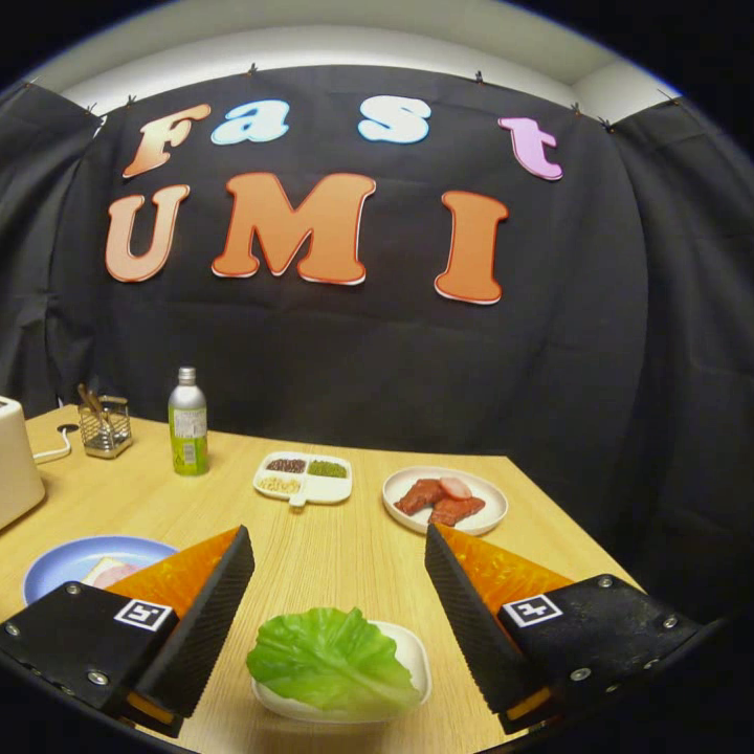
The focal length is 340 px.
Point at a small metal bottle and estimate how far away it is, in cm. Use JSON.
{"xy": [189, 399], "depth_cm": 48.6}
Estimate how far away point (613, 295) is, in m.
0.63
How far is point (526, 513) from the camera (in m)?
0.46
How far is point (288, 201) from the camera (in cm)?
66.5
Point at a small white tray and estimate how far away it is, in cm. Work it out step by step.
Position in the image: (324, 490)
Edge pixels: (254, 475), (351, 486)
Span in the image = sqrt((351 - 254)^2 + (486 - 475)^2) = 98 px
Physical span: about 15.6 cm
Depth = focal length * physical span / span in the image = 340 * 15.6 / 98 = 54.1 cm
